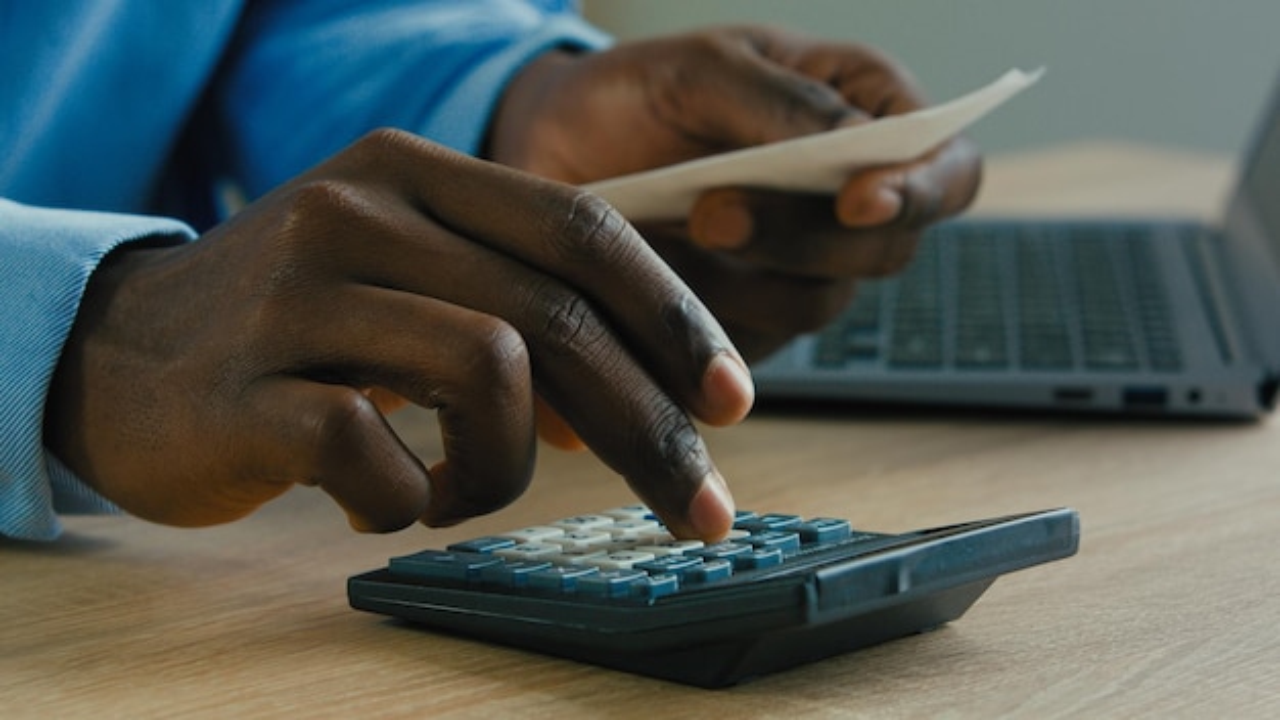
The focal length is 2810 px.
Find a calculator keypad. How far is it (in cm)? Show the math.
Pixel: (622, 555)
Edges: (389, 567), (876, 534)
Apparent size = sqrt((876 - 389)**2 + (567 - 534)**2) = 488 px
True size ~ 9.6 cm
Distance from the camera = focal length * true size / apparent size = 2810 * 9.6 / 488 = 55.3 cm
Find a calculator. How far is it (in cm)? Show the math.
Pixel: (710, 586)
Edges: (354, 604), (1078, 543)
Apparent size = sqrt((1078 - 354)**2 + (604 - 543)**2) = 727 px
True size ~ 13.6 cm
Distance from the camera = focal length * true size / apparent size = 2810 * 13.6 / 727 = 52.6 cm
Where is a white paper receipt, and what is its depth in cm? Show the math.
Pixel: (806, 156)
Edges: (614, 205), (1039, 78)
Apparent size = sqrt((1039 - 614)**2 + (205 - 78)**2) = 444 px
True size ~ 11.4 cm
Distance from the camera = focal length * true size / apparent size = 2810 * 11.4 / 444 = 72.1 cm
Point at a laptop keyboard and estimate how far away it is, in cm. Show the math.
Pixel: (1015, 305)
Edges: (818, 338), (1162, 293)
Apparent size = sqrt((1162 - 818)**2 + (338 - 293)**2) = 347 px
True size ~ 11.1 cm
Distance from the camera = focal length * true size / apparent size = 2810 * 11.1 / 347 = 89.9 cm
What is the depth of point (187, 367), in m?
0.580
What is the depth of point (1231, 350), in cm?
84.1
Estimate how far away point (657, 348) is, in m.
0.556
